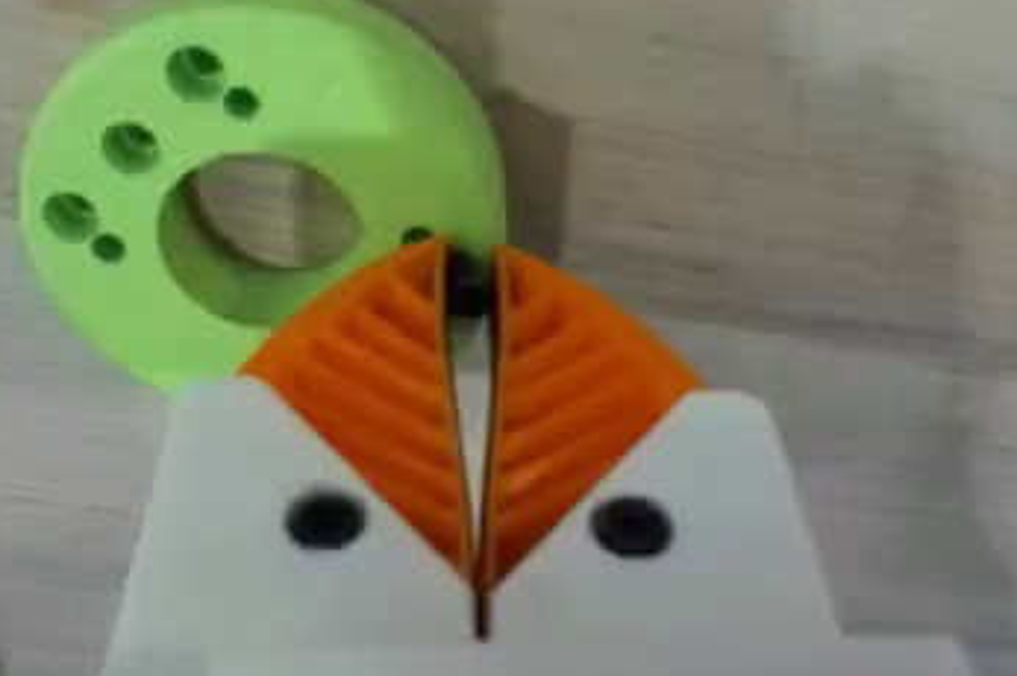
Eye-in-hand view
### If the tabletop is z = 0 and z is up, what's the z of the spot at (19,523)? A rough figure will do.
0 millimetres

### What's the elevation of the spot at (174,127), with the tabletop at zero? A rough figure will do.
38 millimetres

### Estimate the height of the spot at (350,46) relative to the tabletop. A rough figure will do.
35 millimetres

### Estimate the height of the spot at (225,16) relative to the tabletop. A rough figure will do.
36 millimetres

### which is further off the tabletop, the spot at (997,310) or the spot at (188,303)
The spot at (188,303)

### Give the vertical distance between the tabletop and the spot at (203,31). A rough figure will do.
36 millimetres

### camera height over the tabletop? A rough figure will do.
184 millimetres

